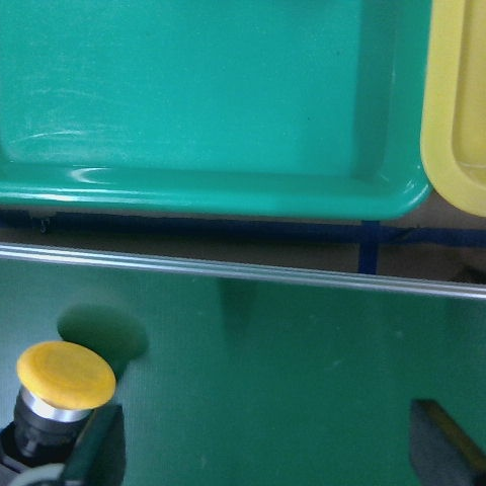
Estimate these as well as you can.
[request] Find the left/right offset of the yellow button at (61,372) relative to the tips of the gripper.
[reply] Measured left/right from the fingertips, the yellow button at (61,372) sits 8.0 cm left.
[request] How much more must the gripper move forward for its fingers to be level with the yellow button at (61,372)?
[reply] In the pointing direction, the distance still to close between the jaws and the yellow button at (61,372) is 3.2 cm.
